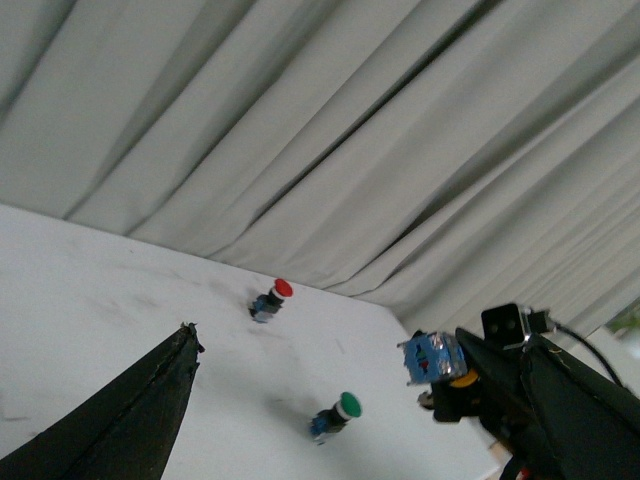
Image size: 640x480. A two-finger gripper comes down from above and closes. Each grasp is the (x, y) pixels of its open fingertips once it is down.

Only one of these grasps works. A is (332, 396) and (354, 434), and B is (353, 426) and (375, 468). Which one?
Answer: A

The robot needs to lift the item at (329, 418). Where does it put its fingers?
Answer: [[325, 398], [351, 433]]

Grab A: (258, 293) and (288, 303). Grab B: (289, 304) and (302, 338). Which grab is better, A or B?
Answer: A

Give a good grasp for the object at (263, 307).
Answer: [[260, 287], [285, 310]]

